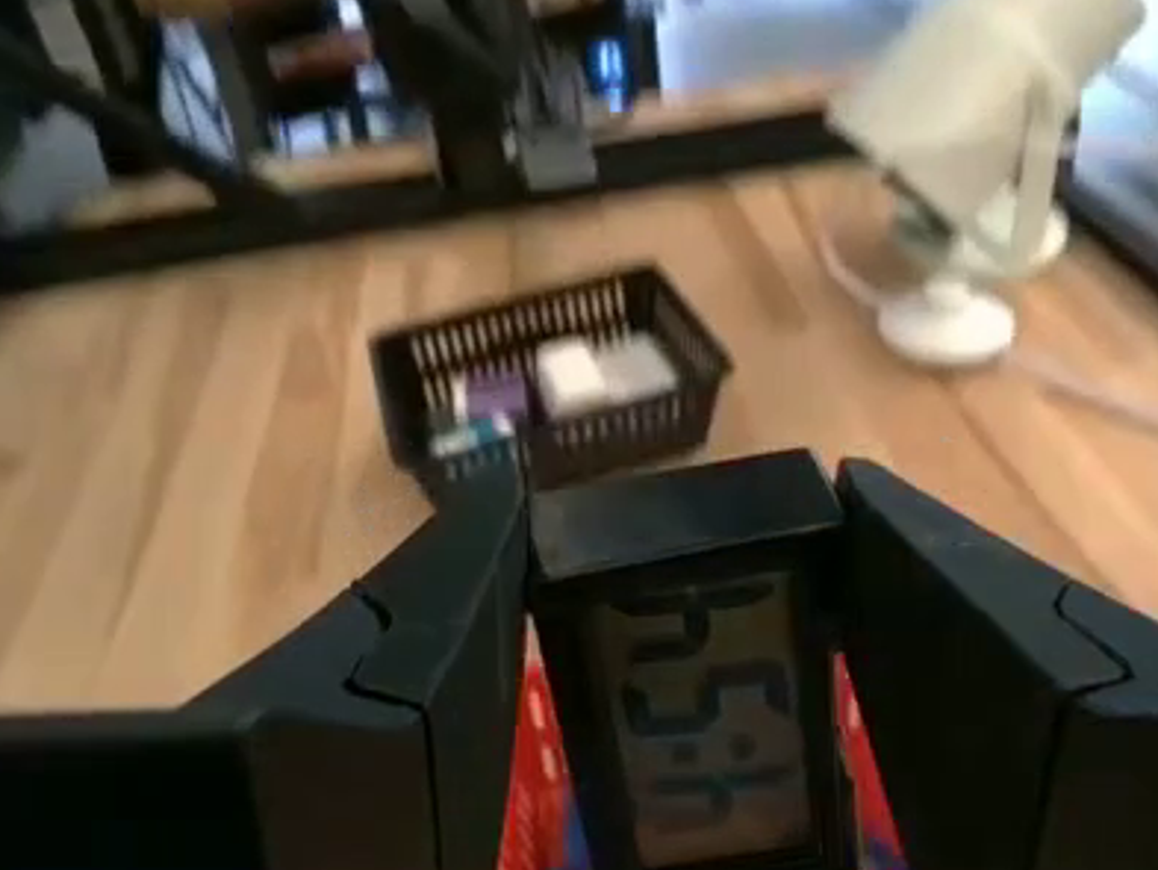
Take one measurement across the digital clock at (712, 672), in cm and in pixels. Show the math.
True size ≈ 2.9 cm
Endpoints: (552, 679), (829, 668)
Size in the image = √((829 − 552)² + (679 − 668)²) = 277 px
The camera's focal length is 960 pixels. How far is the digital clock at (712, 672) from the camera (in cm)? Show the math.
Depth = focal length × true size / size in the image = 960 × 2.9 / 277 = 10.1 cm
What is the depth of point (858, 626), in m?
0.094
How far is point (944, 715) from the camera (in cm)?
7.7
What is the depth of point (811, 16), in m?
3.225
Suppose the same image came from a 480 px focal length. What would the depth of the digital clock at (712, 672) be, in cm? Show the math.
Depth = focal length × true size / size in the image = 480 × 2.9 / 277 = 5.0 cm
